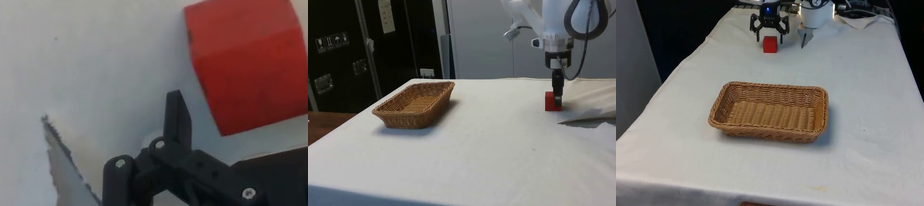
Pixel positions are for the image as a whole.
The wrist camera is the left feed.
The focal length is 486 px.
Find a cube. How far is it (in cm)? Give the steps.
Location: (250, 55)
Edges: (196, 76), (304, 41)
Span in pixels = sqrt((304 - 196)^2 + (76 - 41)^2) = 114 px
Actual span: about 4.8 cm
Distance = focal length * actual span / span in pixels = 486 * 4.8 / 114 = 20.5 cm
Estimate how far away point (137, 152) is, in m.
0.306
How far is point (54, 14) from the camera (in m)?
0.243
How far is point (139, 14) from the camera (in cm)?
24.6
